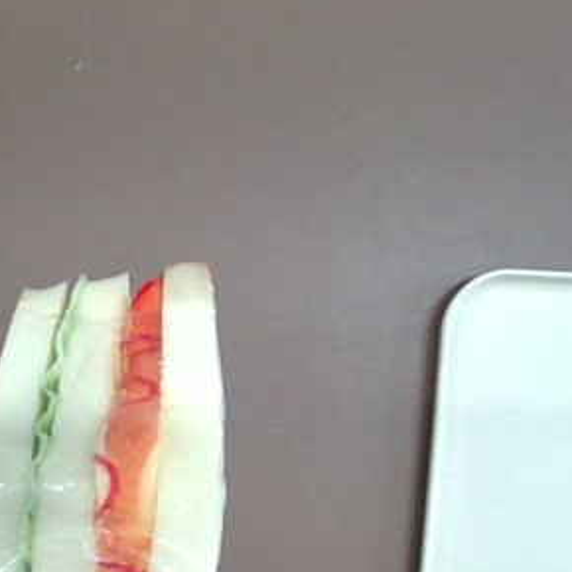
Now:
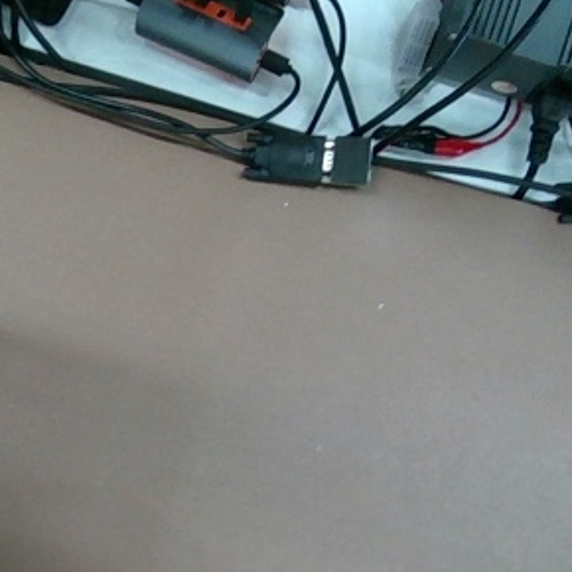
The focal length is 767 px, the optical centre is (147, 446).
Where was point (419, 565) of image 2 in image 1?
[246, 186]
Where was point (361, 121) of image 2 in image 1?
out of view
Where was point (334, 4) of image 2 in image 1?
out of view
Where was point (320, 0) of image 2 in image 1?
out of view
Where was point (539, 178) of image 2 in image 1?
out of view
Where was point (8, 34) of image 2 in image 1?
out of view
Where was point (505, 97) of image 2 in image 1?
out of view
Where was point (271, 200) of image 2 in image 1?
out of view
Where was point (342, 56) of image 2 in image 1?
out of view
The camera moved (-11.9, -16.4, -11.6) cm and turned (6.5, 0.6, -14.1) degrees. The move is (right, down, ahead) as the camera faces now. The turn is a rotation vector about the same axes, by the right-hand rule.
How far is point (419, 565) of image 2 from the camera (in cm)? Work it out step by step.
Same point in image 1: (246, 186)
Lens distortion: small
Without the rotation = (246, 186) rotated by (-6.5, -0.6, 14.1) degrees = (283, 309)
Shift in y = 309 - 565 = -256 px
Pixels from centre = 309 - 446 = -137 px
Depth = (focal length · move down - pixels from centre · move ahead) / shift = (767 · (-16.4) - (-137) · (-11.6)) / (-256) = (-12578.8 - 1589.2) / (-256) = -14168 / (-256) = 55.3 cm
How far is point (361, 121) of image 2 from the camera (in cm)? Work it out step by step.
Same point in image 1: out of view, so can't triangulate
Estimated depth ≈ 55.7 cm
